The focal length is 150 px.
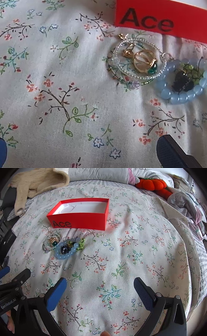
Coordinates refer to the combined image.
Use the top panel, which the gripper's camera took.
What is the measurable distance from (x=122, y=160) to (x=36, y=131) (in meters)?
0.081

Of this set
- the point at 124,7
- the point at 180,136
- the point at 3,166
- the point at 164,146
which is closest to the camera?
the point at 164,146

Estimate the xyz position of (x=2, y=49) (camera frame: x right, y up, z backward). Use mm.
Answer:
(-126, 44, -192)

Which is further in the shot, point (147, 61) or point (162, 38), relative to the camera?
point (162, 38)

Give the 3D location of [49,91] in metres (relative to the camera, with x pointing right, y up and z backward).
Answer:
(-0.055, -0.008, -0.175)

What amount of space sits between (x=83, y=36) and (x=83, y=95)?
0.262 feet

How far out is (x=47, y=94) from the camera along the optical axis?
0.566 ft

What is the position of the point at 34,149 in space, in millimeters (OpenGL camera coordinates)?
(-59, -59, -140)

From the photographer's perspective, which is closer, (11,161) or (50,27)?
(11,161)

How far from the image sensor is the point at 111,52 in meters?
0.209

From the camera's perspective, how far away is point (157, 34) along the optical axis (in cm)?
23.0

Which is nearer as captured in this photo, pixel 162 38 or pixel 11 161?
pixel 11 161

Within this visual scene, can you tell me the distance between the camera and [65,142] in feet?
0.482

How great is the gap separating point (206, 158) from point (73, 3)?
265 millimetres

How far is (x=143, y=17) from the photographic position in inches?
8.35

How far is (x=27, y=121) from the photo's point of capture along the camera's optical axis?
0.153 meters

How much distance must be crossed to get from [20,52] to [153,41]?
168 mm

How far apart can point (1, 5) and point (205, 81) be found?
12.54 inches

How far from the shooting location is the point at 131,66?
20.0 centimetres

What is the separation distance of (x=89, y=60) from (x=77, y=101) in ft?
0.172

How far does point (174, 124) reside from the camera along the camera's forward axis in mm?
167

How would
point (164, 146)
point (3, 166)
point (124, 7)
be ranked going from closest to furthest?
1. point (164, 146)
2. point (3, 166)
3. point (124, 7)

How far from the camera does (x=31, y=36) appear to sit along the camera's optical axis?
0.206 m
